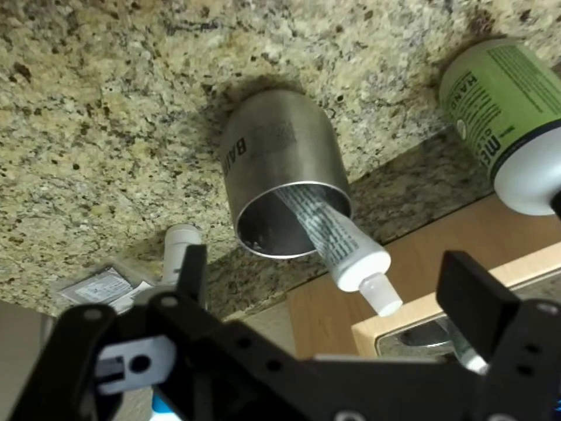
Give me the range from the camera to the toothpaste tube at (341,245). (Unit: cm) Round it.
It's roughly 27 cm from the lens.
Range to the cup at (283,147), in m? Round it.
0.28 m or so.
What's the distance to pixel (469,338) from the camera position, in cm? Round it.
It's roughly 14 cm from the lens.
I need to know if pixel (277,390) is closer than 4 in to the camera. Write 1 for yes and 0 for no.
1
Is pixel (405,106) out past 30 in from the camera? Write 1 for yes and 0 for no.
0
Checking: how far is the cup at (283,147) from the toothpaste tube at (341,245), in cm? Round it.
Around 7 cm.
